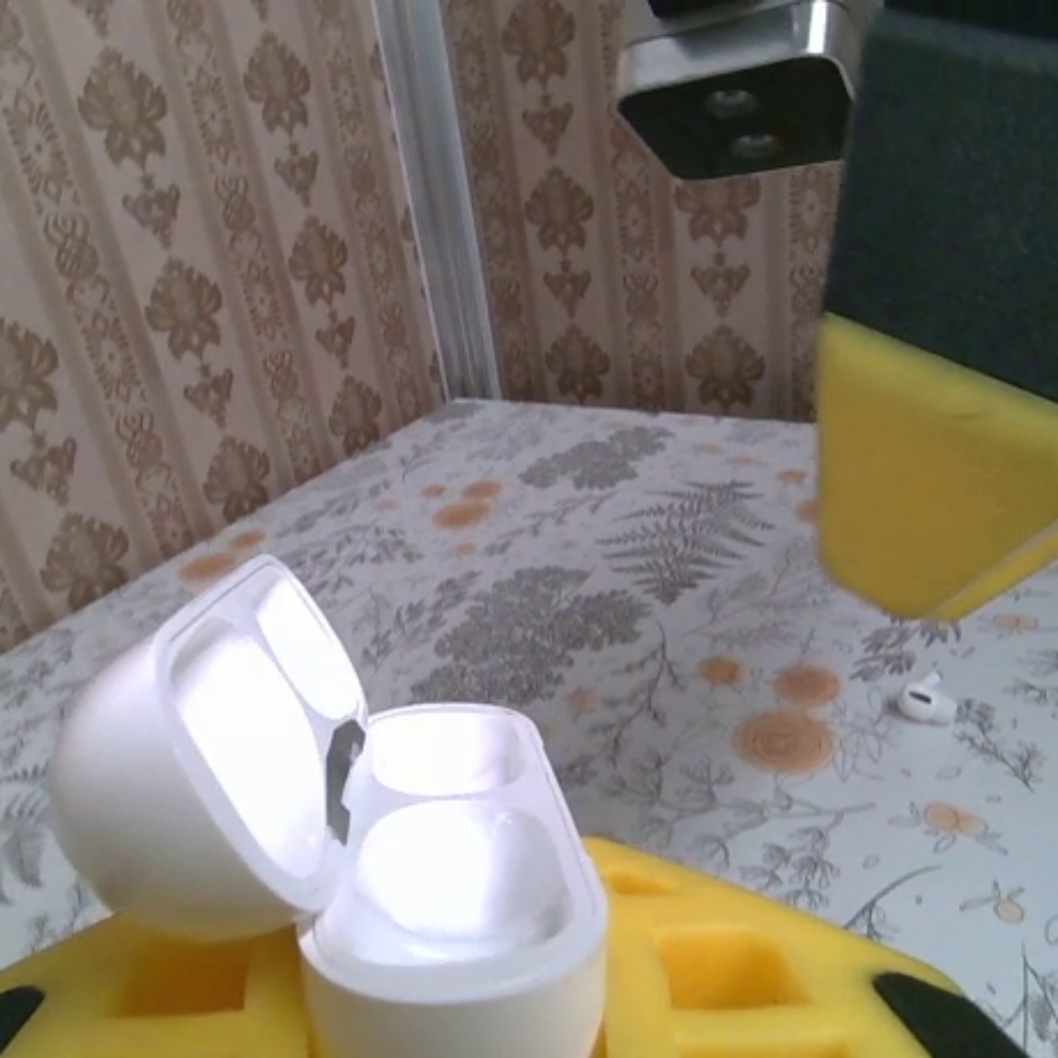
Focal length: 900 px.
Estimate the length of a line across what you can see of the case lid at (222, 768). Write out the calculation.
Physical span ≈ 2.1 cm
Opposite edges: (131, 652), (326, 902)
Apparent span = √((326 − 131)² + (902 − 652)²) = 317 px
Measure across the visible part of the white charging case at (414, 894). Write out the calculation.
Physical span ≈ 3.8 cm
Opposite edges: (129, 652), (592, 1045)
Apparent span = √((592 − 129)² + (1045 − 652)²) = 607 px
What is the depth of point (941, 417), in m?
0.10
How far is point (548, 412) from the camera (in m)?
0.79
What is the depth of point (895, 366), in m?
0.10
